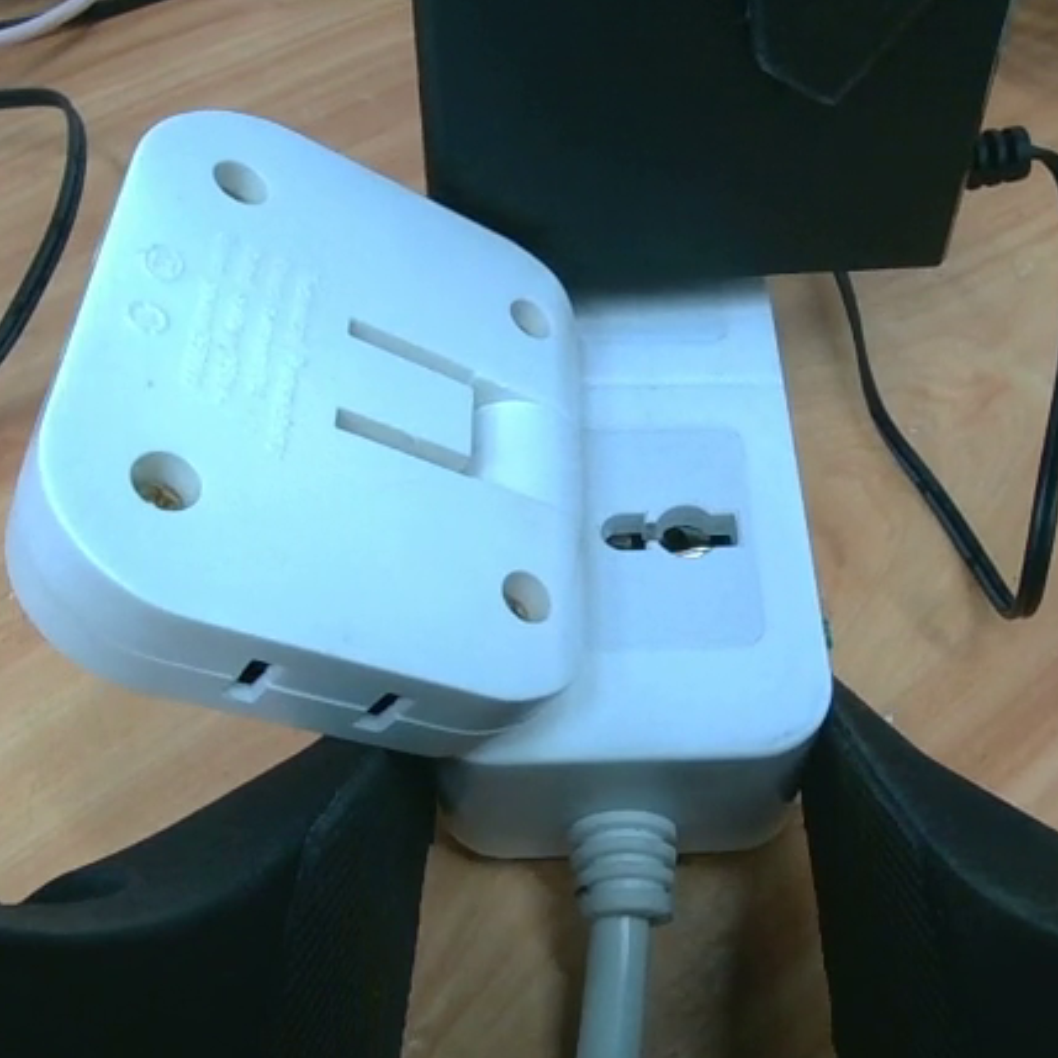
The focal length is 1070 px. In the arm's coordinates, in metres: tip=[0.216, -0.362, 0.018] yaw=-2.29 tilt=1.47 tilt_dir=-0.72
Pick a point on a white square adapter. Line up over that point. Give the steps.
White square adapter: at (410, 519)
Spot straight below the gripper: (630, 693)
Gap right in the picture ≈ -0.023 m
Gap up in the picture ≈ -0.008 m (measured parallel to the ground, though from here the point appears above the landing spot)
Picture right, in the arm's axes = (cos(yaw), sin(yaw)) = (cos(-2.29), sin(-2.29)) = (-0.659, -0.752)
Picture up, in the arm's axes = (-sin(yaw), cos(yaw)) = (0.752, -0.659)
Move = gap right * picture right + gap up * picture up = -0.023 * (-0.659, -0.752) + (-0.008) * (0.752, -0.659) = (0.009, 0.023) m
Goal = tip + move = (0.216, -0.362) + (0.009, 0.023) = (0.225, -0.339) m
Distance to move = sqrt(0.009^2 + 0.023^2) = 0.025 m
Lined up to begin with (within 0.02 m)? 0.025 >= 0.02, so no
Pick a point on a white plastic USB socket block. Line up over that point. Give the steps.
White plastic USB socket block: at (292, 526)
Spot straight below the gripper: (630, 693)
Gap right in the picture ≈ -0.033 m
Gap up in the picture ≈ -0.014 m (measured parallel to the ground, though from here the point appears above the landing spot)
Picture right, in the arm's axes = (cos(yaw), sin(yaw)) = (cos(-2.29), sin(-2.29)) = (-0.659, -0.752)
Picture up, in the arm's axes = (-sin(yaw), cos(yaw)) = (0.752, -0.659)
Move = gap right * picture right + gap up * picture up = -0.033 * (-0.659, -0.752) + (-0.014) * (0.752, -0.659) = (0.011, 0.034) m
Goal = tip + move = (0.216, -0.362) + (0.011, 0.034) = (0.227, -0.328) m
Distance to move = sqrt(0.011^2 + 0.034^2) = 0.036 m
Lined up to begin with (within 0.02 m)? 0.036 >= 0.02, so no
